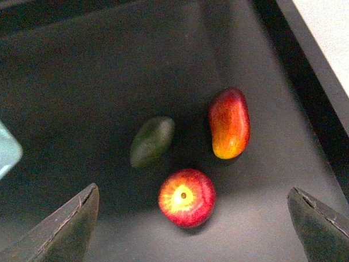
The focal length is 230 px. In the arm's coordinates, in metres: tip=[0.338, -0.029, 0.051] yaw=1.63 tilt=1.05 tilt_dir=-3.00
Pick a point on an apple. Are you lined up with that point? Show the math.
Apple: pixel (187, 197)
Where the gripper would land, going straight down: (206, 249)
Error right in the image ~ -0.021 m
Error up in the image ~ 0.057 m
Image right, in the arm's axes = (cos(yaw), sin(yaw)) = (cos(1.63), sin(1.63)) = (-0.059, 0.998)
Image up, in the arm's axes = (-sin(yaw), cos(yaw)) = (-0.998, -0.059)
Move = error right * image right + error up * image up = -0.021 * (-0.059, 0.998) + 0.057 * (-0.998, -0.059) = (-0.056, -0.024) m
Goal = tip + move = (0.338, -0.029) + (-0.056, -0.024) = (0.282, -0.053) m
Length of the move = sqrt((-0.056)**2 + (-0.024)**2) = 0.061 m
Lined up (within 0.02 m)? 0.061 >= 0.02, so no
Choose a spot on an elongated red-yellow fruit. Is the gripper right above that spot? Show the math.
Elongated red-yellow fruit: pixel (229, 121)
Where the gripper would land, going straight down: (206, 249)
Error right in the image ~ 0.046 m
Error up in the image ~ 0.172 m
Image right, in the arm's axes = (cos(yaw), sin(yaw)) = (cos(1.63), sin(1.63)) = (-0.059, 0.998)
Image up, in the arm's axes = (-sin(yaw), cos(yaw)) = (-0.998, -0.059)
Move = error right * image right + error up * image up = 0.046 * (-0.059, 0.998) + 0.172 * (-0.998, -0.059) = (-0.174, 0.036) m
Goal = tip + move = (0.338, -0.029) + (-0.174, 0.036) = (0.164, 0.007) m
Length of the move = sqrt((-0.174)**2 + 0.036**2) = 0.178 m
Lined up (within 0.02 m)? 0.178 >= 0.02, so no
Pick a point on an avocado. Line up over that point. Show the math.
Avocado: pixel (152, 140)
Where the gripper would land, going straight down: (206, 249)
Error right in the image ~ -0.073 m
Error up in the image ~ 0.151 m
Image right, in the arm's axes = (cos(yaw), sin(yaw)) = (cos(1.63), sin(1.63)) = (-0.059, 0.998)
Image up, in the arm's axes = (-sin(yaw), cos(yaw)) = (-0.998, -0.059)
Move = error right * image right + error up * image up = -0.073 * (-0.059, 0.998) + 0.151 * (-0.998, -0.059) = (-0.146, -0.082) m
Goal = tip + move = (0.338, -0.029) + (-0.146, -0.082) = (0.192, -0.111) m
Length of the move = sqrt((-0.146)**2 + (-0.082)**2) = 0.167 m
Already lined up (within 0.02 m)? 0.167 >= 0.02, so no
